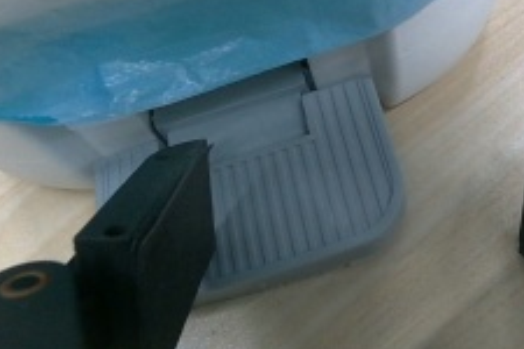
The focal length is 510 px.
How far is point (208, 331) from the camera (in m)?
0.110
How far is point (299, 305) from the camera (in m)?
0.110
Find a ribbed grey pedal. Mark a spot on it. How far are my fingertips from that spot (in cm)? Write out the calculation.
Where the fingertips would meet: at (371, 173), depth ≈ 11.4 cm
Ribbed grey pedal: at (308, 189), depth ≈ 11.0 cm
Forward = object depth - fingertip depth = 11.0 - 11.4 = -0.4 cm
Right of the fingertips ≈ -1.4 cm
Down from the fingertips ≈ 0.3 cm
Total distance = √(forward² + right² + down²) = √((-0.4)² + (-1.4)² + 0.3²) = 1.5 cm
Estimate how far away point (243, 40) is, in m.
0.097
